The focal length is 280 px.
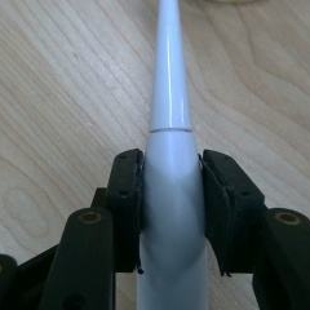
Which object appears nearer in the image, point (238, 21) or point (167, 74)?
point (167, 74)

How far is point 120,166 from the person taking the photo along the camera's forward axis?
0.294ft

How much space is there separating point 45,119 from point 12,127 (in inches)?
0.60

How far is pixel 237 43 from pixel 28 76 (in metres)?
0.10

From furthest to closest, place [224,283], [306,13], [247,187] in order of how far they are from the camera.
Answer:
1. [306,13]
2. [224,283]
3. [247,187]

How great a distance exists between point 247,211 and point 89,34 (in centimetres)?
10.3

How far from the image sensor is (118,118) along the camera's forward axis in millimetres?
122

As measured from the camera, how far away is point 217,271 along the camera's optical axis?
0.11 metres

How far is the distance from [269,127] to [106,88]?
73mm

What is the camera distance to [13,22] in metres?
0.13

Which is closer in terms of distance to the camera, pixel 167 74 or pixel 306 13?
pixel 167 74

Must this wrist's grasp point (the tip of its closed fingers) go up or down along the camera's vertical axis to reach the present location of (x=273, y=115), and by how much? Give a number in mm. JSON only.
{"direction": "up", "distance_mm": 26}

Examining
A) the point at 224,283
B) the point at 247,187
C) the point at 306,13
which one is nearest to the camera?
the point at 247,187

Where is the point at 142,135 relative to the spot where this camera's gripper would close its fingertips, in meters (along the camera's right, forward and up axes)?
(-0.011, 0.009, 0.017)

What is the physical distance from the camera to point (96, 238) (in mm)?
63

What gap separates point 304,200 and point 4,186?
12.7cm

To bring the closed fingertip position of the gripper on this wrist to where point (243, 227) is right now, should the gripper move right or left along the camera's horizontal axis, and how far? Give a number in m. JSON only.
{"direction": "right", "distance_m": 0.018}

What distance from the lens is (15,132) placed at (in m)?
0.12

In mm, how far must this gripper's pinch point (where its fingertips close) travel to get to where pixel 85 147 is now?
38

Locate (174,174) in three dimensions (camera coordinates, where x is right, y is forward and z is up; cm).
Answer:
(0.6, 8.9, -0.6)

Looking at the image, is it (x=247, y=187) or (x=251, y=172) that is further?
(x=251, y=172)

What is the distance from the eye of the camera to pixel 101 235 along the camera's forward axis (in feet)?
0.21

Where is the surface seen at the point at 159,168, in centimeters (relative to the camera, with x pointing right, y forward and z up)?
(0.1, 8.9, -0.4)

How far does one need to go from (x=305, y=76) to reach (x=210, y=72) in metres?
0.04

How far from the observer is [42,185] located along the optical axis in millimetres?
118

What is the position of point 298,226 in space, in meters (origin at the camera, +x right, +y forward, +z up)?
(0.035, 0.069, -0.017)

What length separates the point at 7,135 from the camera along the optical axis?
12.1 centimetres
